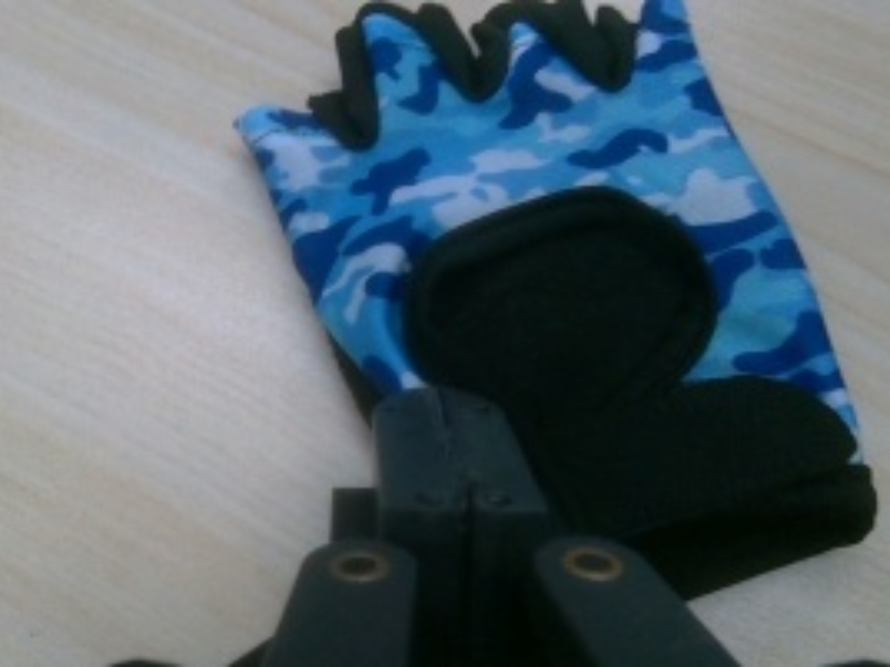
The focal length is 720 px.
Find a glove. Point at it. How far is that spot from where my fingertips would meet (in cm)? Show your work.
Where the fingertips would meet: at (420, 453), depth: about 11.2 cm
Glove: at (549, 257), depth: about 13.7 cm
Ahead = object depth - fingertip depth = 13.7 - 11.2 = 2.5 cm
Right of the fingertips: about 2.6 cm
Down from the fingertips: about -3.5 cm
Total distance = sqrt(ahead^2 + right^2 + down^2) = sqrt(2.5^2 + 2.6^2 + (-3.5)^2) = 5.0 cm
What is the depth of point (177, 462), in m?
0.130
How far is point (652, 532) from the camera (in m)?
0.096
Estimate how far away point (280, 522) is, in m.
0.126
